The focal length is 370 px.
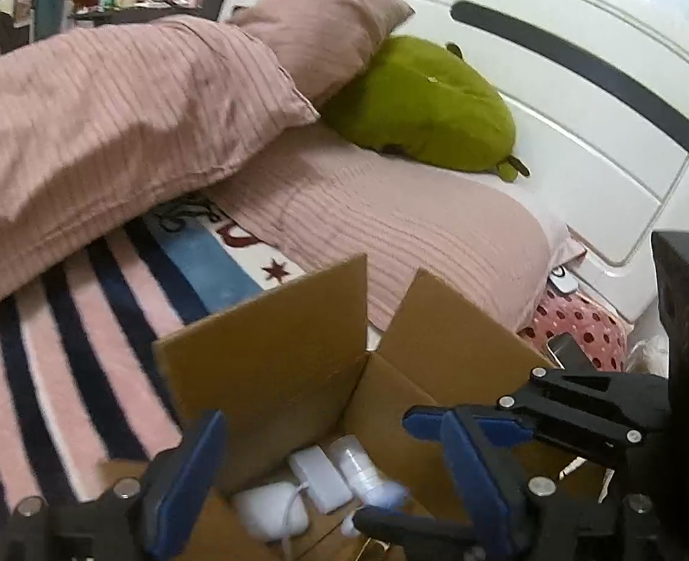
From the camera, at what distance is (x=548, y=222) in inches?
20.70

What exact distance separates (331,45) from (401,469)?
513 mm

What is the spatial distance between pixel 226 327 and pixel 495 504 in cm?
12.6

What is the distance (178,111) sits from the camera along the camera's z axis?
1.184 ft

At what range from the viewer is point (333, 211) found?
1.473ft

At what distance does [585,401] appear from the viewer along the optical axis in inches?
5.57

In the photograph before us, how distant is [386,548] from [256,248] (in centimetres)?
37.2

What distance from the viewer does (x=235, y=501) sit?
0.715 feet

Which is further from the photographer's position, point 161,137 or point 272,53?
point 272,53

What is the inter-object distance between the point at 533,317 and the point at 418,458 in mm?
338

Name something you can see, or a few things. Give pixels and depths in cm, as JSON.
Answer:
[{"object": "green plush", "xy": [426, 105], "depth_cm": 52.3}, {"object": "white headboard", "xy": [577, 87], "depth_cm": 50.4}, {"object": "red-dotted pink cloth", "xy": [577, 329], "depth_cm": 49.1}, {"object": "pink pillow", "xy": [396, 232], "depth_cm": 42.2}, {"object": "open cardboard box", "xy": [276, 366], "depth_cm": 18.6}]

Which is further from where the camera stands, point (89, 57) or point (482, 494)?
point (89, 57)

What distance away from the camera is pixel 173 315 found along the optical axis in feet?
1.17

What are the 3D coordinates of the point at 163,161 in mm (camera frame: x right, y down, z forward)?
(-205, -140, 374)

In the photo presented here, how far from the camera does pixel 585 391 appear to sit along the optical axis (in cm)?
14.3

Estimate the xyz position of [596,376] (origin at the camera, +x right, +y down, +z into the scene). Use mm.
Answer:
(127, 45, 150)

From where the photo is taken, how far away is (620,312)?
1.808ft

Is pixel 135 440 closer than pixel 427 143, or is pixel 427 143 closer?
pixel 135 440
